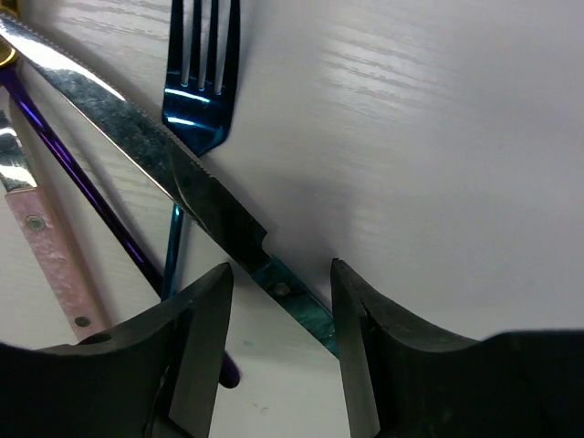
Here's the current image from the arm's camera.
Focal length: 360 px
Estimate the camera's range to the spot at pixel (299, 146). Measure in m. Around 0.134 metres.
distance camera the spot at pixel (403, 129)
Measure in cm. Maybe 13.3 centimetres.
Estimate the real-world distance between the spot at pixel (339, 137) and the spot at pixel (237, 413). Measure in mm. Approximately 153 millimetres.
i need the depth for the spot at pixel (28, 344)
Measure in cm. I'd say 16.7 centimetres.
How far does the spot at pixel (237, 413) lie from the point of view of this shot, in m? 0.191 metres or so.
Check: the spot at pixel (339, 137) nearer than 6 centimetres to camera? no
